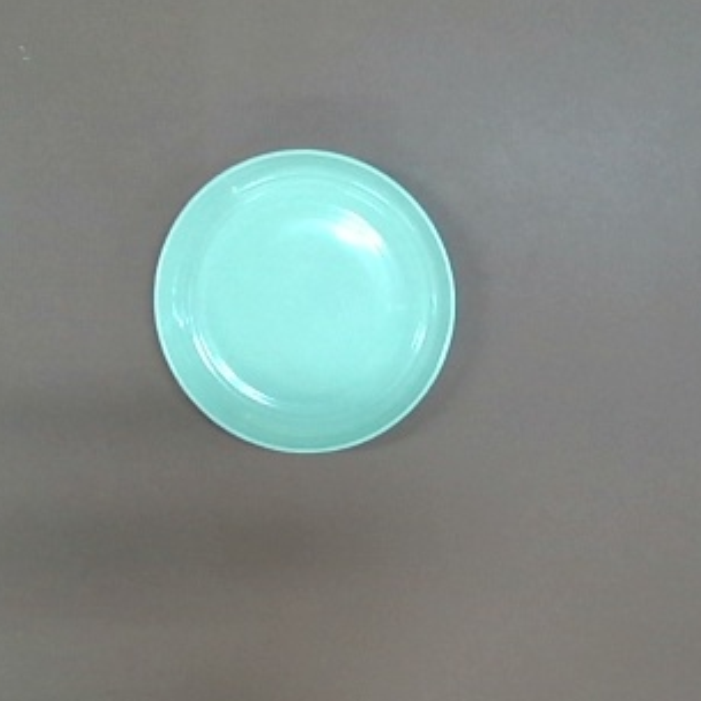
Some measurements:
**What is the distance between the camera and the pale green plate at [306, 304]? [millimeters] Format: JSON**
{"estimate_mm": 605}

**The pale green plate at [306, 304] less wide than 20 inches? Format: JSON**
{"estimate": true}

